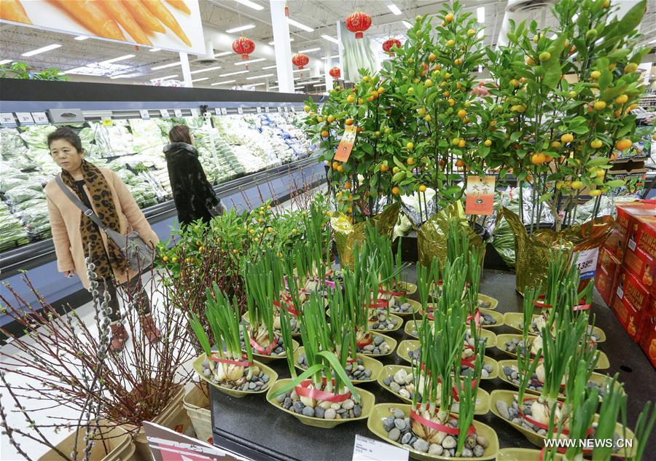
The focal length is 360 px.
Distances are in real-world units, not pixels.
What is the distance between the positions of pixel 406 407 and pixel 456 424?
119 mm

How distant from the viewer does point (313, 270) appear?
4.79 ft

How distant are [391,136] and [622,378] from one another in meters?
1.01

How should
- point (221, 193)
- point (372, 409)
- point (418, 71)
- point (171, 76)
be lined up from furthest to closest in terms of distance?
1. point (171, 76)
2. point (221, 193)
3. point (418, 71)
4. point (372, 409)

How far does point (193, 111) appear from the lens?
3607 mm

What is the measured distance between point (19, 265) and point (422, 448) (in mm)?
3068

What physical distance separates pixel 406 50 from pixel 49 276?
9.78ft

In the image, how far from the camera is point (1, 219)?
101 inches

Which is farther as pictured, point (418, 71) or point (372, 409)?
point (418, 71)

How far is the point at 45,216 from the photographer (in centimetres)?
282

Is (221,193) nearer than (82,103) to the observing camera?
No

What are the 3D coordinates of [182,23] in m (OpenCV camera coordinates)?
(-1.31, -1.87, 3.26)

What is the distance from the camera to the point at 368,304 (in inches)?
43.0

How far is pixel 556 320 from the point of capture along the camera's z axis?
93 cm

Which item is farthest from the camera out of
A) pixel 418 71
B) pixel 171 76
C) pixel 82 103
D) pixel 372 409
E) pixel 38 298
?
pixel 171 76

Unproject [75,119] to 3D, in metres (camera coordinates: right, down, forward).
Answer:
(-1.76, -0.78, 2.51)

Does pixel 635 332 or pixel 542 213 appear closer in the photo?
pixel 635 332

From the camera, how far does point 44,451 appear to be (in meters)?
1.65

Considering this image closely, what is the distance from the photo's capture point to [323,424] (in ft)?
2.96

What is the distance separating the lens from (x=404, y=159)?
143 cm

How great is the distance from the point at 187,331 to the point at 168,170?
2007 mm

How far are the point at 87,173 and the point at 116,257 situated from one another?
530 mm

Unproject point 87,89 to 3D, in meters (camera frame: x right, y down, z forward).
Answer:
(-1.64, -0.96, 2.46)
